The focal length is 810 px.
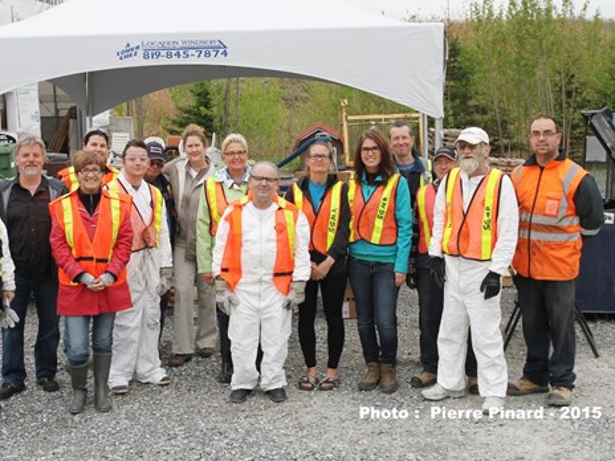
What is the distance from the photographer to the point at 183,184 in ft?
18.9

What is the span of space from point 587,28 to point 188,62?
15.1 metres

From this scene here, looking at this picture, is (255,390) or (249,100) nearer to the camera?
(255,390)

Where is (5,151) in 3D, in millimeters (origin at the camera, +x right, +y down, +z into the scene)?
(-3353, -877, 8904)

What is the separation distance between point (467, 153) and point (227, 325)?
6.24 ft

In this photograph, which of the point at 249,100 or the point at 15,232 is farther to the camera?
the point at 249,100

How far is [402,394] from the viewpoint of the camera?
5.21m

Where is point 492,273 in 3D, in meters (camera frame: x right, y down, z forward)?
(1.05, 0.24, 4.64)

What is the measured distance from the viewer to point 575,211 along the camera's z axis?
16.0 feet

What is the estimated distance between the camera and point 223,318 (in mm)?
5296

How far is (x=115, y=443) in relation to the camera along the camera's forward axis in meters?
4.40

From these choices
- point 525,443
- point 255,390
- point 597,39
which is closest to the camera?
point 525,443

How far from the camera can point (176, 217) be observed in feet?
18.9

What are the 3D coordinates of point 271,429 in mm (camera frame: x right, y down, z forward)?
(-207, 1130, 4589)

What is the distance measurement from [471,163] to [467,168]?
0.04 meters

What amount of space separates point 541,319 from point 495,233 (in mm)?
796

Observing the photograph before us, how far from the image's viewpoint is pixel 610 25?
20850mm

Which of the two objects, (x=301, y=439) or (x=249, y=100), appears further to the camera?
(x=249, y=100)

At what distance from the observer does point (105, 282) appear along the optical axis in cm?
469

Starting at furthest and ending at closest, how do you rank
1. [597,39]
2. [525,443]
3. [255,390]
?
[597,39], [255,390], [525,443]

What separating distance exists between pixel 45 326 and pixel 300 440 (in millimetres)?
1871

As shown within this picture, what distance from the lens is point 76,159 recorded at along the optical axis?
15.5ft

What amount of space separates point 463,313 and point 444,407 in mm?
589
